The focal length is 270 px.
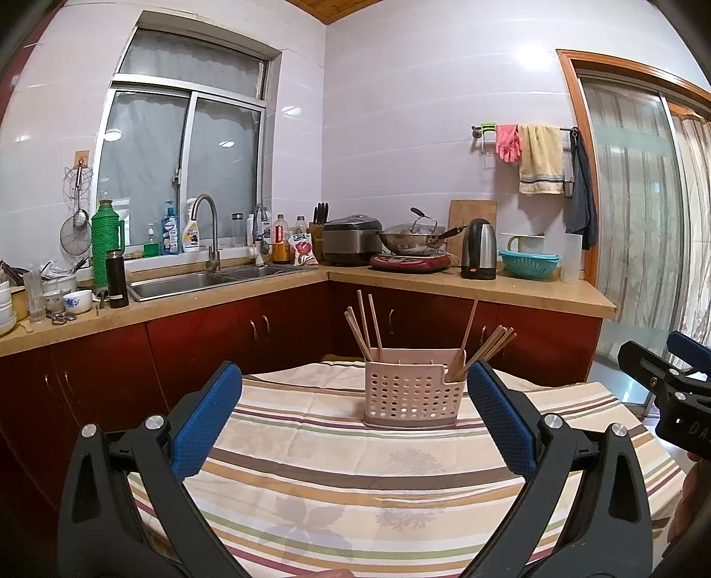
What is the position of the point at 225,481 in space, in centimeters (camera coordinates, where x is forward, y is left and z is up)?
(31.0, 20.2, -30.1)

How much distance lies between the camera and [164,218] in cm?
103.9

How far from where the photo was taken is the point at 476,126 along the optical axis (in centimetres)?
112.9

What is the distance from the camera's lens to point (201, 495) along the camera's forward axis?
0.270 m

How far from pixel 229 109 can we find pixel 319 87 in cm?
75.7

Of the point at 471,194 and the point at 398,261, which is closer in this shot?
the point at 398,261

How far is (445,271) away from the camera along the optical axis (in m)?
1.161

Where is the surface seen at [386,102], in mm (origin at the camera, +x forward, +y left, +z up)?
(1460, -199, 1182)

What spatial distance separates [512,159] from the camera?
3.359 ft

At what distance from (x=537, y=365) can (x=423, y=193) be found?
3.571ft

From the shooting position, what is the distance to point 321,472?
35.8 centimetres

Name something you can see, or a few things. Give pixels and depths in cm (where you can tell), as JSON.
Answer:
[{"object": "striped tablecloth", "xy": [338, 480], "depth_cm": 34.2}, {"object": "kettle", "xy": [479, 249], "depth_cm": 94.1}, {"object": "sink", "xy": [187, 282]}, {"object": "pale pink perforated utensil basket", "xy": [413, 396], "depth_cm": 44.7}, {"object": "wok", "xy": [411, 238], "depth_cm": 114.4}]

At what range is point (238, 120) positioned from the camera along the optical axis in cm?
141.8

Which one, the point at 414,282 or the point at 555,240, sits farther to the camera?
the point at 555,240

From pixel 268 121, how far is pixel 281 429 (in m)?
1.766

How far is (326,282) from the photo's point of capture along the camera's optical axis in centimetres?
119.0

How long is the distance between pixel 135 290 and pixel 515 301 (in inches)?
52.05

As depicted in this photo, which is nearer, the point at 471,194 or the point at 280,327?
the point at 280,327
